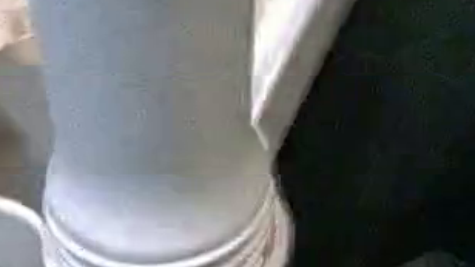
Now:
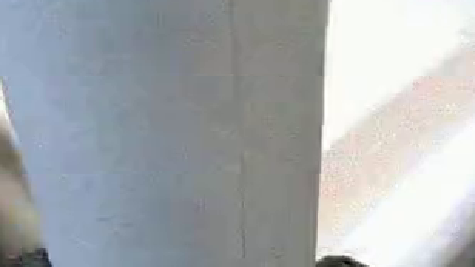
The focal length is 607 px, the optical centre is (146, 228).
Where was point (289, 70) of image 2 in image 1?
moved
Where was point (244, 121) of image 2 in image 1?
moved
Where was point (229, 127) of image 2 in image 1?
moved
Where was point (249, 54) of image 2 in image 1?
moved
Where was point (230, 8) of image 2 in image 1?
moved
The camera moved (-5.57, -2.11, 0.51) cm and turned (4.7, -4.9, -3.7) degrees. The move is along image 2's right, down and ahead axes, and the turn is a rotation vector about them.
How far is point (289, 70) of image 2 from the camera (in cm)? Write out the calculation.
Same point in image 1: it moved, so can't triangulate
Estimated depth: about 5.6 cm
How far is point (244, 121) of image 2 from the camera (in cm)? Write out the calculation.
Same point in image 1: it moved, so can't triangulate
Estimated depth: about 5.7 cm
